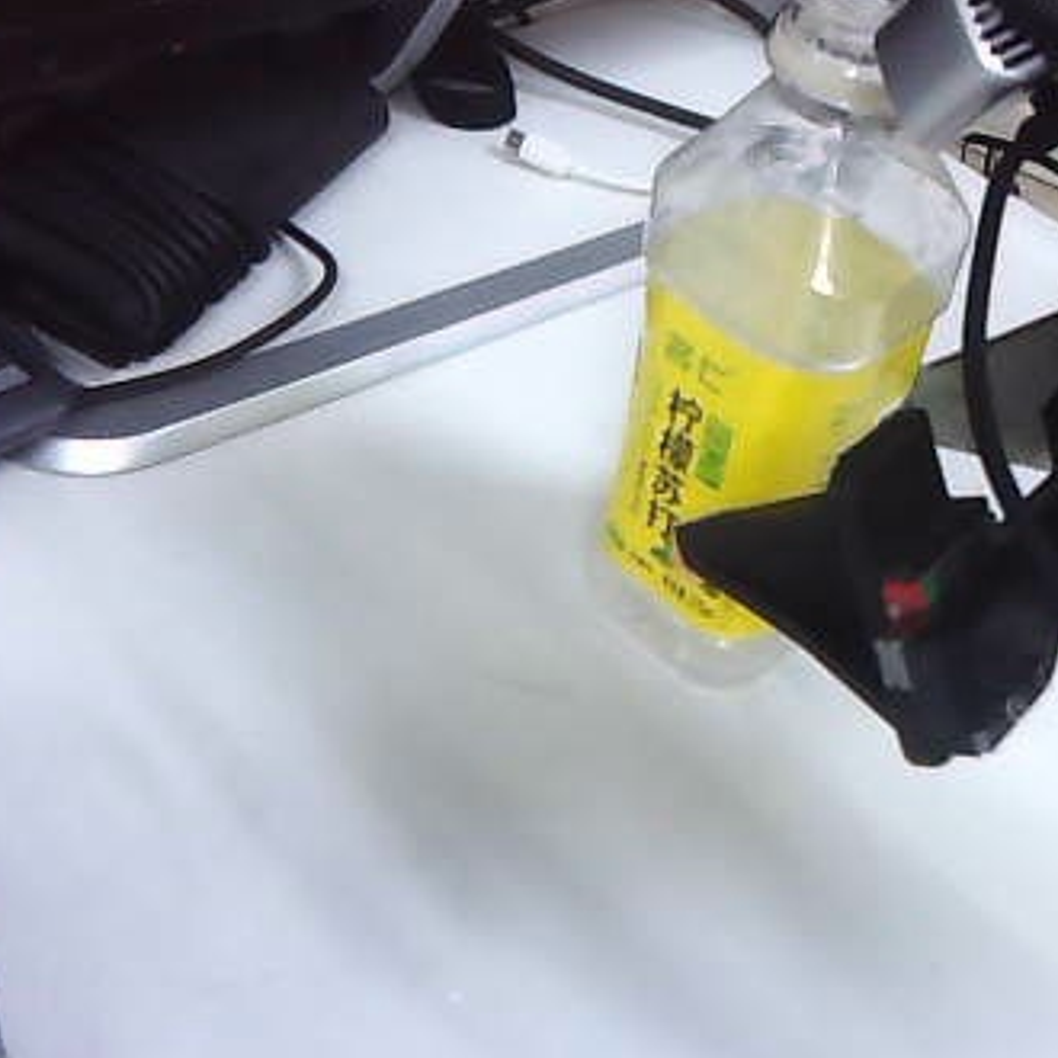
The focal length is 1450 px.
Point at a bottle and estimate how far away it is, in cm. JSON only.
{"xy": [806, 235], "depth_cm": 27.8}
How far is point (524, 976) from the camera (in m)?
0.306
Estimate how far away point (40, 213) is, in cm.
39.2
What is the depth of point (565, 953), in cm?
31.2
